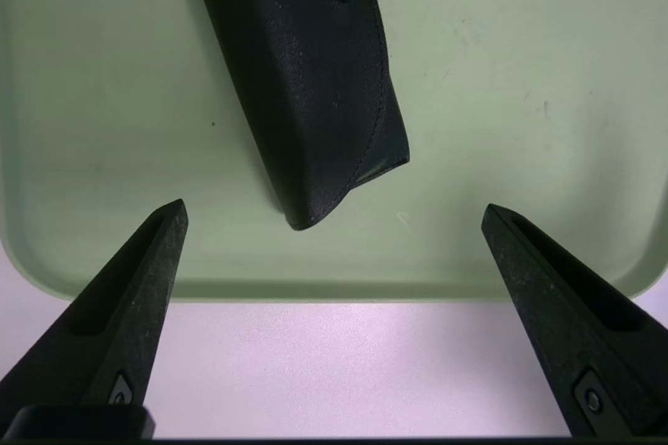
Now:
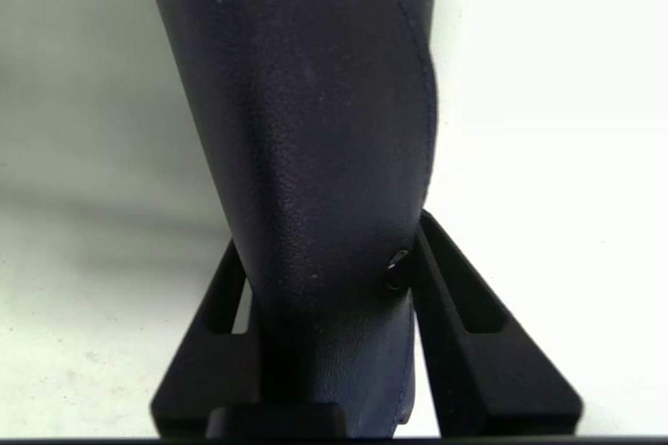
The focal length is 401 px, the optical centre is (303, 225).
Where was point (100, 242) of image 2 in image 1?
[115, 49]
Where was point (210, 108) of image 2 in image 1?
on the gripper
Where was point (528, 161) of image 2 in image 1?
out of view
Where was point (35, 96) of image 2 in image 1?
out of view
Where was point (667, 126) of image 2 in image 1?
out of view
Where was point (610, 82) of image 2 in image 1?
out of view
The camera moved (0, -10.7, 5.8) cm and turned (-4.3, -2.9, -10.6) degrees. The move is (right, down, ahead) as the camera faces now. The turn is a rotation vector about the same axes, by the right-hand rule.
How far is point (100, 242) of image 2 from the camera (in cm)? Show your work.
In image 1: (115, 49)
Lens distortion: small
With the camera's turn undone = (115, 49) rotated by (4.3, 2.9, 10.6) degrees = (171, -15)
Parallax in y = -15 - 242 = -257 px
Pixels from centre = -15 - 225 = -240 px
Depth = (focal length · move down - pixels from centre · move ahead) / parallax = (401 · (-10.7) - (-240) · 5.8) / (-257) = (-4290.7 - (-1392)) / (-257) = -2898.7 / (-257) = 11.3 cm
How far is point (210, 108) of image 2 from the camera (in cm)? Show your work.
In image 1: it moves with the camera, so can't triangulate
Depth by eye ≈ 7.3 cm
